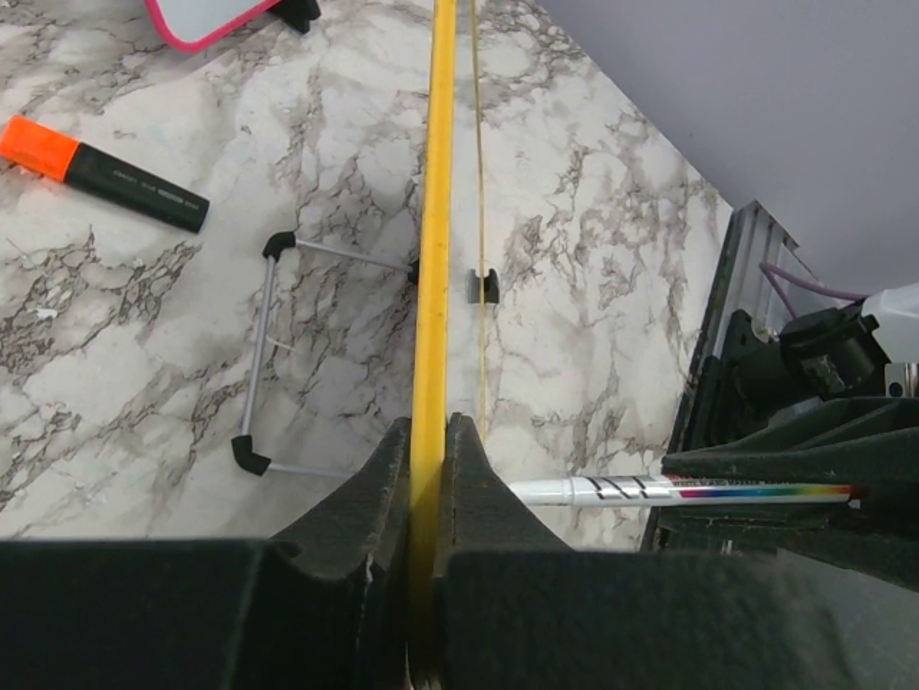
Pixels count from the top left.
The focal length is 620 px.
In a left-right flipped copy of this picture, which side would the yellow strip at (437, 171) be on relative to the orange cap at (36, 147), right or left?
Left.
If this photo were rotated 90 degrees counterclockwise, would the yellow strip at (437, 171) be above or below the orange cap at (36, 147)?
Above.
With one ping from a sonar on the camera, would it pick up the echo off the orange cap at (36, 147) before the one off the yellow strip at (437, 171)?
No.
